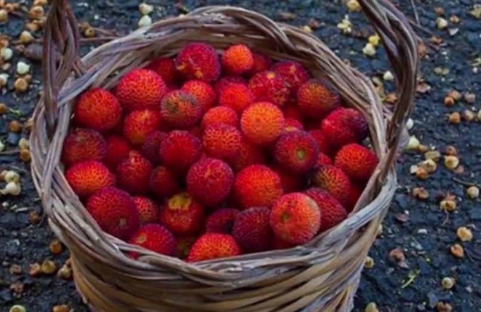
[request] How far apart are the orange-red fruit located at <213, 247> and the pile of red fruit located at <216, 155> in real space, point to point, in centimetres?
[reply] The distance is about 6.2cm.
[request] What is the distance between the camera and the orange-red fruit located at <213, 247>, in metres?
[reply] About 0.626m.
